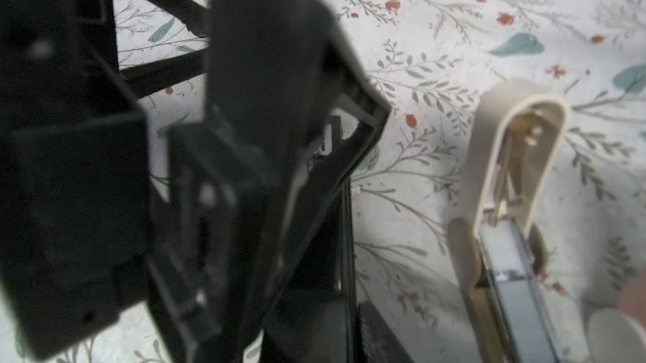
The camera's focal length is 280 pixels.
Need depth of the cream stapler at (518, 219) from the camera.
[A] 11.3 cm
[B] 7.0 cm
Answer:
A
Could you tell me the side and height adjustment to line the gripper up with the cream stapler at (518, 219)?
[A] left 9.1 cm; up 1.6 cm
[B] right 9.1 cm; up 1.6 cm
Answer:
B
